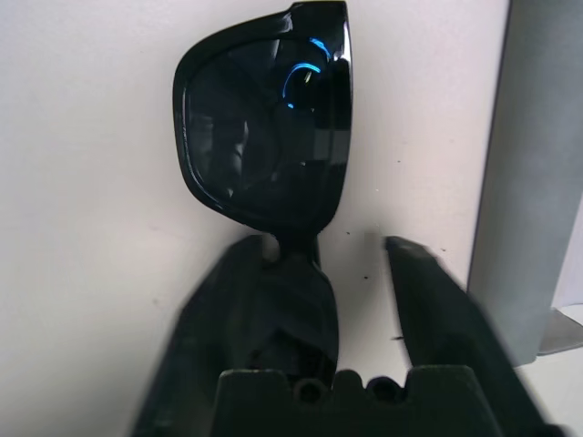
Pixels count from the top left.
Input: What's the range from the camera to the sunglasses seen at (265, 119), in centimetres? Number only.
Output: 10.5
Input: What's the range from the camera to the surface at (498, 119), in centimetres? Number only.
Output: 13.3
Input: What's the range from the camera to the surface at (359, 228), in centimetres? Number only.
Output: 14.2
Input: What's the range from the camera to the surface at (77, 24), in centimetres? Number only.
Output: 9.5
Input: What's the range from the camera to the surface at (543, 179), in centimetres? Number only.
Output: 12.7
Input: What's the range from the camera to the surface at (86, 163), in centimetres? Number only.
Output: 11.0
